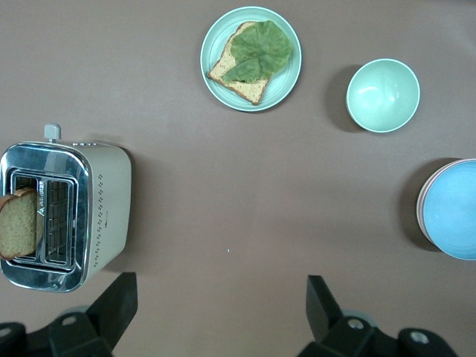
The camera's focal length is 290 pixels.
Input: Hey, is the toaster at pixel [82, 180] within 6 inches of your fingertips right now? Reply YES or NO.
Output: NO.
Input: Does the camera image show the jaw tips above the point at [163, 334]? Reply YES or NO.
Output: YES.
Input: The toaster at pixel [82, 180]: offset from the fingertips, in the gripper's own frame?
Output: Left 9.5 inches; up 1.5 inches; forward 11.6 inches.
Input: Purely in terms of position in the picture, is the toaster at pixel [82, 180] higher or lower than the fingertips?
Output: Higher.
